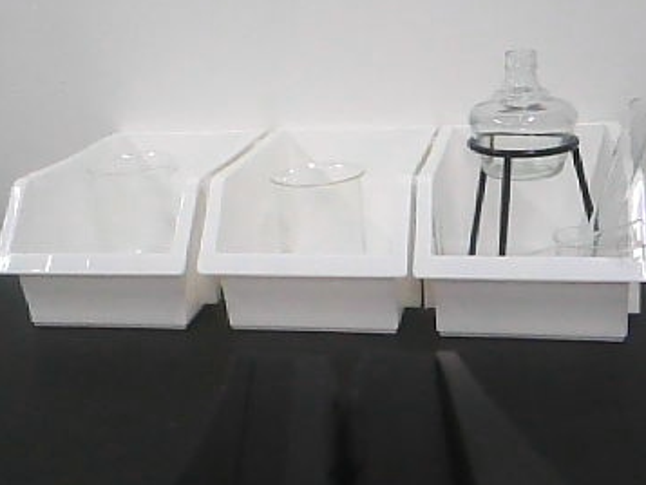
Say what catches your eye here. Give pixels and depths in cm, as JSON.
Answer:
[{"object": "round flask", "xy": [522, 123], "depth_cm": 61.9}]

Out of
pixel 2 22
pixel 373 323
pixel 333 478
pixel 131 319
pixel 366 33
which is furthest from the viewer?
pixel 2 22

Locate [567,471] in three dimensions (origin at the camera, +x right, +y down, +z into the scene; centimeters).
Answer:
(12.7, 11.8, 47.2)

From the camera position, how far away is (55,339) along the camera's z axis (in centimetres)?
68.4

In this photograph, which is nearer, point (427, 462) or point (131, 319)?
point (427, 462)

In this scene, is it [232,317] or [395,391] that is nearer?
[395,391]

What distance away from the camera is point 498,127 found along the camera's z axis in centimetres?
62.6

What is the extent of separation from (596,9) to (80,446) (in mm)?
526

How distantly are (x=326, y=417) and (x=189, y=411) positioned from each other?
477mm

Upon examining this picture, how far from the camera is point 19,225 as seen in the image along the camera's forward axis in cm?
69.1

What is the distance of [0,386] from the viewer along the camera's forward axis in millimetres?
616

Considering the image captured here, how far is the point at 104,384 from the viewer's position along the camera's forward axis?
0.607 metres

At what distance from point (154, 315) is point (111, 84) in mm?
280

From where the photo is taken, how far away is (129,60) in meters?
0.843

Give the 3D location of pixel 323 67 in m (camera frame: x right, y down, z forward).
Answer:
(0.000, -0.159, 0.805)

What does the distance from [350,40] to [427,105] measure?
0.091m

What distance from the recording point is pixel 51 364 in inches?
25.22

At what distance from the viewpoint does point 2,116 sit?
2.919 feet
